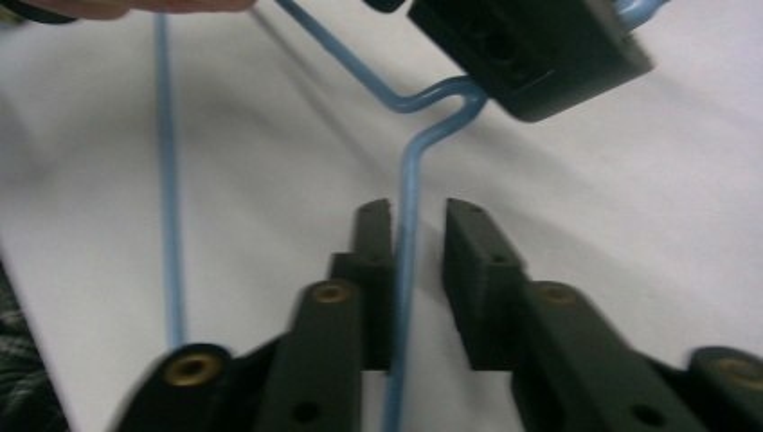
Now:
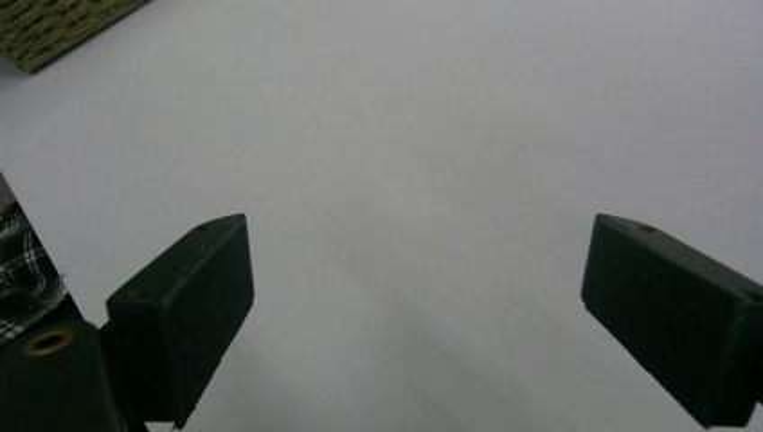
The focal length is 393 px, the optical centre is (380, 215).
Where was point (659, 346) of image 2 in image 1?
on the gripper
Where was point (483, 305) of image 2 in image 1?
out of view
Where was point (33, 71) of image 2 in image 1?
[15, 16]
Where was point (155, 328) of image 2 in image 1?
on the gripper
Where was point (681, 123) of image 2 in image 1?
out of view
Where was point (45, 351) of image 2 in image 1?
on the gripper
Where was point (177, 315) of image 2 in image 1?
on the gripper
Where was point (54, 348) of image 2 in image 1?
on the gripper
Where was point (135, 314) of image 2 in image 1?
on the gripper
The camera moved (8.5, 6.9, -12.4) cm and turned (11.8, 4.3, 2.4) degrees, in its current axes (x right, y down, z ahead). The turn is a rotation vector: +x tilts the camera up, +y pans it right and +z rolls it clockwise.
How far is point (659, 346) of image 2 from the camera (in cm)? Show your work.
In image 1: it moves with the camera, so can't triangulate
Depth by eye ≈ 7.5 cm
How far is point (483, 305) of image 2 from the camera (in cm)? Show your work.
In image 1: out of view, so can't triangulate
Depth by eye ≈ 17.9 cm
